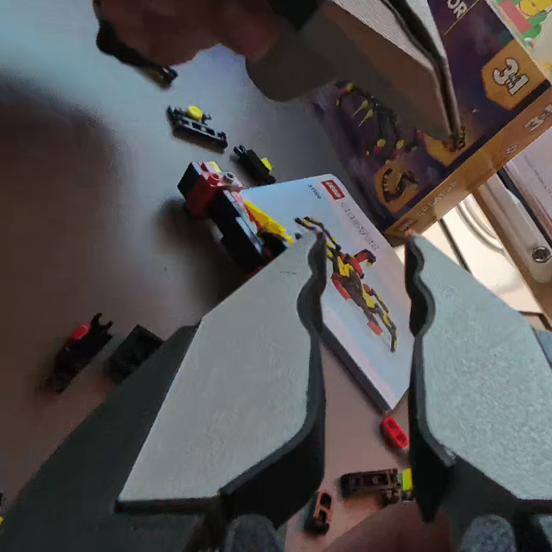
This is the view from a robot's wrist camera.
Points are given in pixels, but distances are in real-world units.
**Question:** I'm wondering how far the spot at pixel (481, 338) is from the spot at pixel (238, 224). Tell me briefly.
**Answer:** Approximately 13.8 centimetres.

**Question:** The spot at pixel (156, 140) is how far from the camera? Tell me briefly.
**Answer:** Close to 24.1 centimetres.

**Question:** Quick one: depth of the spot at pixel (402, 529)? Tell me briefly.
**Answer:** 9.8 centimetres from the camera.

**Question:** Give me the depth of the spot at pixel (490, 296). Tell me briefly.
**Answer:** I'd say 9.6 centimetres.

**Question:** Distance of the spot at pixel (481, 338) from the lens? Tell me briefly.
**Answer:** It's roughly 8.5 centimetres from the lens.

**Question:** Which one is closer up, the spot at pixel (343, 28) or the spot at pixel (238, 224)? Tell me briefly.
**Answer:** The spot at pixel (343, 28) is closer.

**Question:** Estimate how far from the lens the spot at pixel (90, 51) is. Tell me briefly.
**Answer:** Approximately 25.0 centimetres.

**Question:** How far are the spot at pixel (402, 529) and the spot at pixel (343, 28) from each other? Tell me briefly.
**Answer:** Around 13.3 centimetres.

